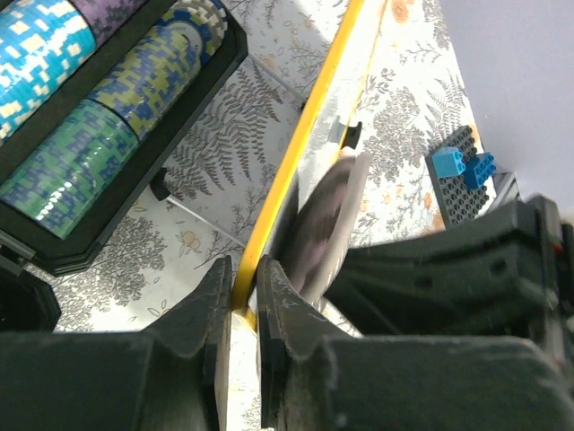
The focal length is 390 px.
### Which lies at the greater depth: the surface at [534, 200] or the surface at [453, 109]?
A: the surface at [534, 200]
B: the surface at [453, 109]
B

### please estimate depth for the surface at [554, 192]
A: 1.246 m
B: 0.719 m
B

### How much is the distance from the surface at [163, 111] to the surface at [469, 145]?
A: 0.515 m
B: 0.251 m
A

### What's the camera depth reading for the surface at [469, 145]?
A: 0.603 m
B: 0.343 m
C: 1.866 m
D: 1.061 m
A

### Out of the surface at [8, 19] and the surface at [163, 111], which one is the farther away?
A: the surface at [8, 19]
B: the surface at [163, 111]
B

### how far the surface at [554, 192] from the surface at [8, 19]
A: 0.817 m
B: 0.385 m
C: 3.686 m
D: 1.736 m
A

